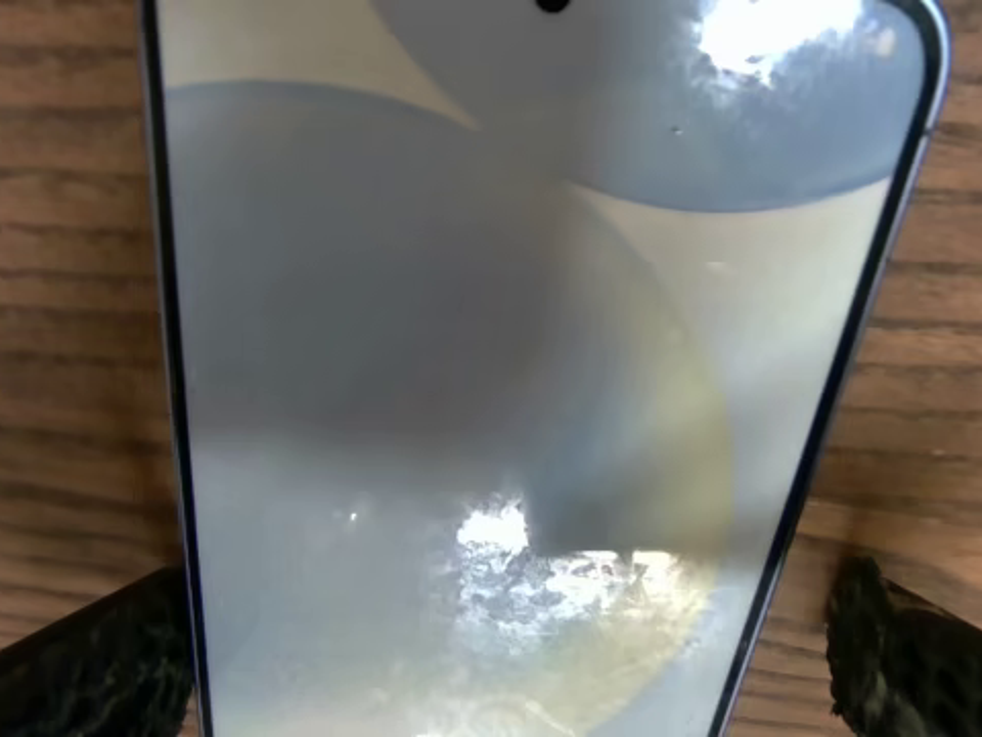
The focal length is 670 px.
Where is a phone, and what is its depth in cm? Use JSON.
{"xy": [528, 211], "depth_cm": 7.2}
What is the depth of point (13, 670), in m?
0.06
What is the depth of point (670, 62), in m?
0.07
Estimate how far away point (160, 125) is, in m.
0.07
